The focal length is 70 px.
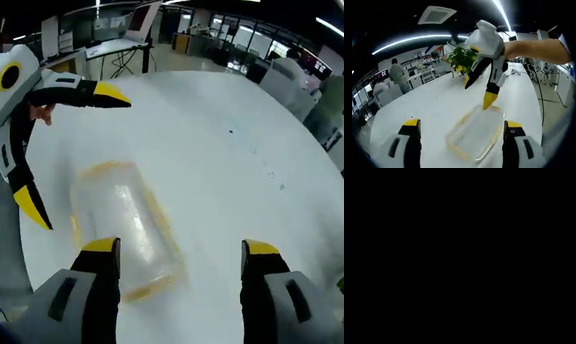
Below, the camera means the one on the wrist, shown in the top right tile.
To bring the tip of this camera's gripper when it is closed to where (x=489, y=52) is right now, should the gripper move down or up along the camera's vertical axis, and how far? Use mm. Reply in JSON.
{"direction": "up", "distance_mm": 124}

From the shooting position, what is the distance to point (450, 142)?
19.4 centimetres

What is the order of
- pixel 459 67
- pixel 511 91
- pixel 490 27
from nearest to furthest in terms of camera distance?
pixel 490 27
pixel 511 91
pixel 459 67

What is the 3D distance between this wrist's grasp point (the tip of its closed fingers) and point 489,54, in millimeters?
138

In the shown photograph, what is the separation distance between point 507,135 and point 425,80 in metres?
3.09

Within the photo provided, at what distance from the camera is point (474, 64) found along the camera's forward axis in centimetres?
22.4

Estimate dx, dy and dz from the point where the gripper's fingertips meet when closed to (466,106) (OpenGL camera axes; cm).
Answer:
(2.2, -4.7, -24.1)

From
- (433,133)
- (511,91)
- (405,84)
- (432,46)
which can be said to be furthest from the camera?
(432,46)

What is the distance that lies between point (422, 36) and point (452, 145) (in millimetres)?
4478

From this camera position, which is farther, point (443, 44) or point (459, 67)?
point (443, 44)

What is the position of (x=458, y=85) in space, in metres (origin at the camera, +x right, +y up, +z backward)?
(-0.034, 0.009, -0.633)

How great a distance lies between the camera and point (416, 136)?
0.06m

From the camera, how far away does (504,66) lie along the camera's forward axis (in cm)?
14.8

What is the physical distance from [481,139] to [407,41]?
16.784 feet

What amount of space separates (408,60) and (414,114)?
18.047 feet

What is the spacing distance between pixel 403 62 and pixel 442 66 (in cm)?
392.0

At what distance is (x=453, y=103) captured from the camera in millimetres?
404

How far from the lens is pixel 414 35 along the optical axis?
7.878 feet

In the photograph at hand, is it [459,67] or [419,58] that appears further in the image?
[419,58]

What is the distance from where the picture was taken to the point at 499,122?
231 mm

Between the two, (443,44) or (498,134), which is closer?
(498,134)

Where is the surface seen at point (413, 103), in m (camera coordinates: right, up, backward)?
(-0.384, -0.130, -0.480)

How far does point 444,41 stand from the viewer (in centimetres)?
523.9

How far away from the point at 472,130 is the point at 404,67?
18.438ft

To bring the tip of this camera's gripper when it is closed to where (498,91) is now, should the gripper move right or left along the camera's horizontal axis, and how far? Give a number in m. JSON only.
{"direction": "right", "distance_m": 0.086}

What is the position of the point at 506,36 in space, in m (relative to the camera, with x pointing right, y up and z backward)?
(2.977, 3.455, -3.468)

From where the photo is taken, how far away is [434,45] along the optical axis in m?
5.41
